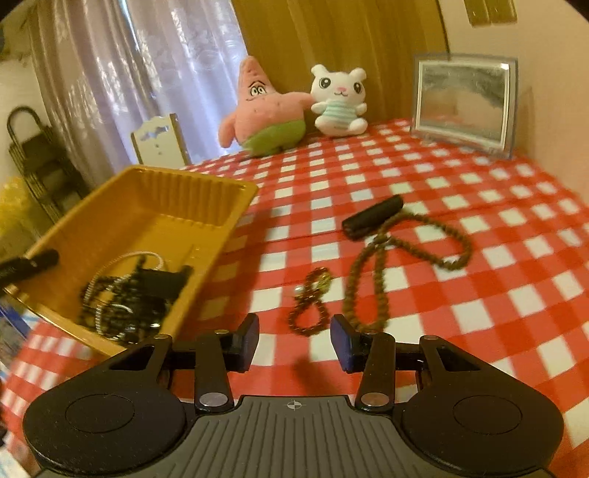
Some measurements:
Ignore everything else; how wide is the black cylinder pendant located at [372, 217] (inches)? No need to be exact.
1 in
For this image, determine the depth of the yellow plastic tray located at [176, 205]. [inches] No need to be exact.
15 in
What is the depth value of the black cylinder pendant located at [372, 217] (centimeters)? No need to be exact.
28 cm
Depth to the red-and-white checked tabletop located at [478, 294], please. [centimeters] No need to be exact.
18 cm
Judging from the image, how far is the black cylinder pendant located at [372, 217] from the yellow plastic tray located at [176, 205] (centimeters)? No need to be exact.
27 cm
